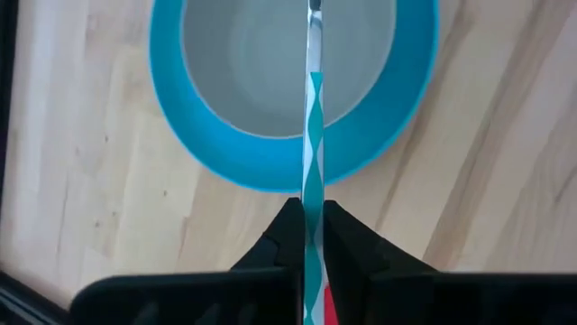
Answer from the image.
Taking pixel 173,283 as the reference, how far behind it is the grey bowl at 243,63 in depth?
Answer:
Seen from the camera, the grey bowl at 243,63 lies further off than pixel 173,283 by about 23.3 centimetres.
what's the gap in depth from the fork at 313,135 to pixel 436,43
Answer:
Depth-wise, pixel 436,43 exceeds the fork at 313,135 by 10.1 centimetres.
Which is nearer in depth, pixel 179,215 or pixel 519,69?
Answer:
Of the two, pixel 179,215 and pixel 519,69, the one nearest the camera is pixel 519,69.
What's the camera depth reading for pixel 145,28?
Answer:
The depth of pixel 145,28 is 31.2 centimetres.
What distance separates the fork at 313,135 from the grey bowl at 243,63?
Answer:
Taking depth into account, the fork at 313,135 and the grey bowl at 243,63 are 19.4 centimetres apart.
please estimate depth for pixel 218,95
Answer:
The z-distance from the camera to pixel 218,95 is 24.0 centimetres.
